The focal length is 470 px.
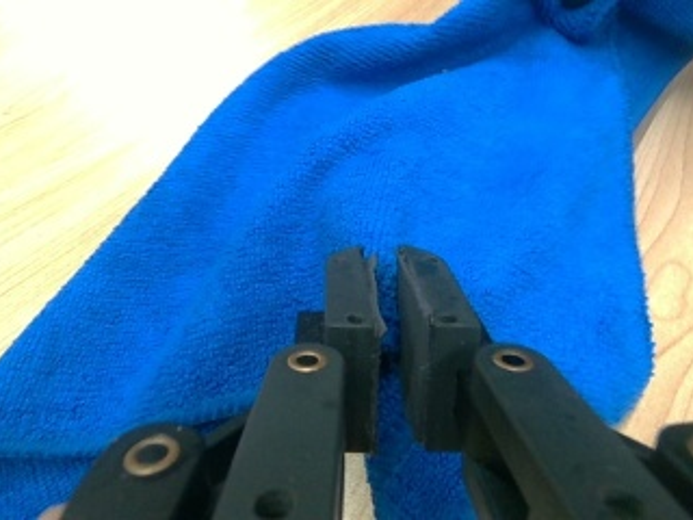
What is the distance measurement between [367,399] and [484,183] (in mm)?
114

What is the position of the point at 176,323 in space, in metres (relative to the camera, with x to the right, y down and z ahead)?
(-0.048, 0.018, 0.131)

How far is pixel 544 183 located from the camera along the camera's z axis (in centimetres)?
17.4

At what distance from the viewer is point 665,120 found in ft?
0.67

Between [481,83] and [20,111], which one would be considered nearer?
[481,83]

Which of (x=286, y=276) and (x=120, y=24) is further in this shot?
(x=120, y=24)

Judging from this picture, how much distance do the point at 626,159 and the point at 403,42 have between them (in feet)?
0.33

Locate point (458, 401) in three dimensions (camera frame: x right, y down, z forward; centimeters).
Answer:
(1.8, 2.4, 7.9)

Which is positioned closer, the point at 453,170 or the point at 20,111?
the point at 453,170

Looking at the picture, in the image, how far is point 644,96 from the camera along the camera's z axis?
20.2 cm

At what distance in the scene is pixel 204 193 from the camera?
167 mm

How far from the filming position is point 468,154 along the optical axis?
17.5cm

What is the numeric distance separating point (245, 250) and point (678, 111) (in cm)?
19.7

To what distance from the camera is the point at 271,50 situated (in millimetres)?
240

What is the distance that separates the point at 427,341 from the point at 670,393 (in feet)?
0.34

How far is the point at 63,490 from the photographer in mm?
98

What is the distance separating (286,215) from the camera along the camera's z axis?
0.505 ft
